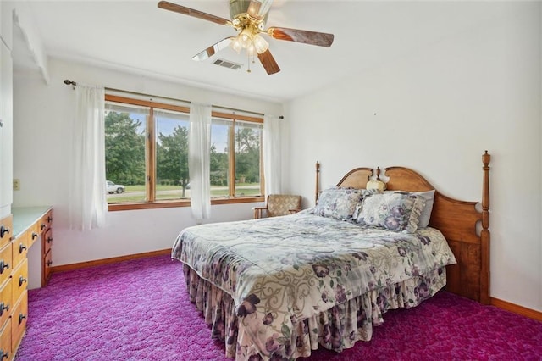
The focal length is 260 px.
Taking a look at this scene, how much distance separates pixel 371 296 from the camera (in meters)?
1.93

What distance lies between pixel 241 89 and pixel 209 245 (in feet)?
9.75

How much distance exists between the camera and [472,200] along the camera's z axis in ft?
8.26

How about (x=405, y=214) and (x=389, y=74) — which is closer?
(x=405, y=214)

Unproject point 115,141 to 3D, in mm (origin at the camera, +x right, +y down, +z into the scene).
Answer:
(-2139, -542, 3584)

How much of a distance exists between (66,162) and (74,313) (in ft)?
6.07

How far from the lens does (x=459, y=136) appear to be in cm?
262

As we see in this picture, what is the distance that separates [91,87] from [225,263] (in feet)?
9.82

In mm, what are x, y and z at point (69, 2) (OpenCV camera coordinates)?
(-1683, -1478, 2170)

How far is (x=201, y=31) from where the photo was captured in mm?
2576

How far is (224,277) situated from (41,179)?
2815 millimetres

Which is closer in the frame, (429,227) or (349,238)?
(349,238)

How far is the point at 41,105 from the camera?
10.1ft

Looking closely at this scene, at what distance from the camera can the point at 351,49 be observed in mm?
2918

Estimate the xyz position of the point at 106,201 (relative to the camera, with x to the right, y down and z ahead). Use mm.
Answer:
(-2136, 269, 3377)

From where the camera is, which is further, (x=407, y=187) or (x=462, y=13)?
(x=407, y=187)

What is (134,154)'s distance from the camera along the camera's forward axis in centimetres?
371

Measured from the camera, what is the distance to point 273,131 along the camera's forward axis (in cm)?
484

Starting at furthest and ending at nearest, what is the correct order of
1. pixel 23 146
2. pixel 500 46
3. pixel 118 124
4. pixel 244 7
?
pixel 118 124
pixel 23 146
pixel 500 46
pixel 244 7

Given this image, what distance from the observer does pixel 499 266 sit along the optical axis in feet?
7.75

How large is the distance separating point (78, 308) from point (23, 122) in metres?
2.23

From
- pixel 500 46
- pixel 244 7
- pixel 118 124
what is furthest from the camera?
pixel 118 124

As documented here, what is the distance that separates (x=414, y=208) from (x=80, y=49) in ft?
13.1
